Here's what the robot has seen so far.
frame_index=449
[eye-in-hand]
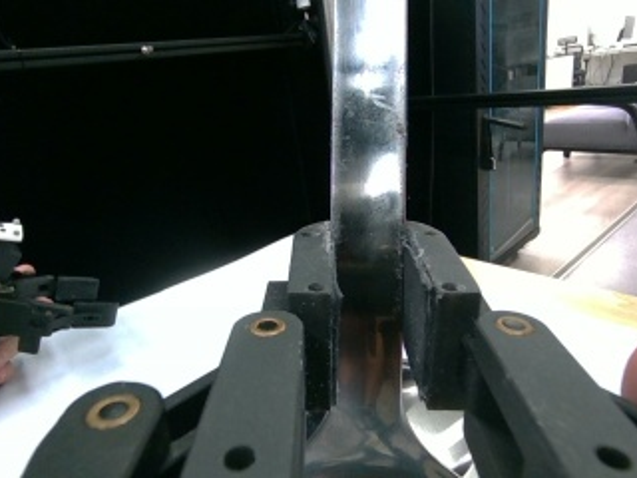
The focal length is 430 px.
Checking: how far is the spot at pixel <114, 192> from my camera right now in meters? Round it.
1.05 m

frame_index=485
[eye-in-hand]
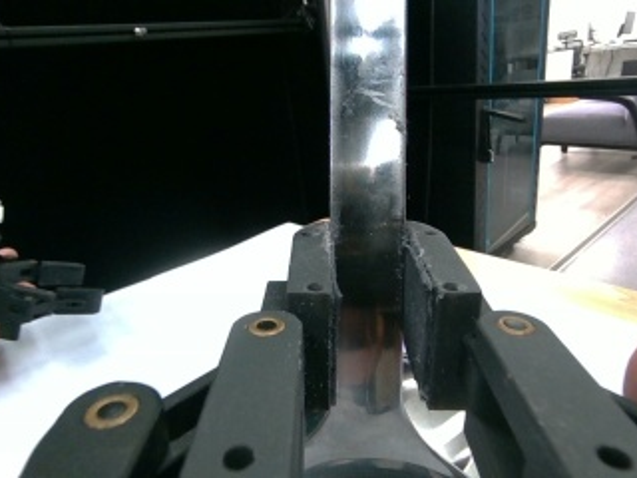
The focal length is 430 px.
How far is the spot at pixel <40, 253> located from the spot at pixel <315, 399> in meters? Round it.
1.06 m

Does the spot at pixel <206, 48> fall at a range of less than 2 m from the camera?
yes

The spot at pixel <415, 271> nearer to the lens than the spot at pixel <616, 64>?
yes

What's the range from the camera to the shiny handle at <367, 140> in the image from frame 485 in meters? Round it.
0.09 m

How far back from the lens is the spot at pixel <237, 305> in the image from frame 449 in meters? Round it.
0.51 m

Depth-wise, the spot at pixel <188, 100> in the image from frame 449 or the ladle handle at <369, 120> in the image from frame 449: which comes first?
the ladle handle at <369, 120> in the image from frame 449

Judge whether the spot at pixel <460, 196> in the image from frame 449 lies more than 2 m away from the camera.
no

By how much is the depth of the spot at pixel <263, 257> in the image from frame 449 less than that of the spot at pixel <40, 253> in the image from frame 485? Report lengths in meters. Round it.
0.32 m

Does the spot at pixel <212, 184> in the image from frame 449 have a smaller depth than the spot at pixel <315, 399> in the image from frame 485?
no

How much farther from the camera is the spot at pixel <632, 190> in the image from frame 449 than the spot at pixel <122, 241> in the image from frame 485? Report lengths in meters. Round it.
1.82 m

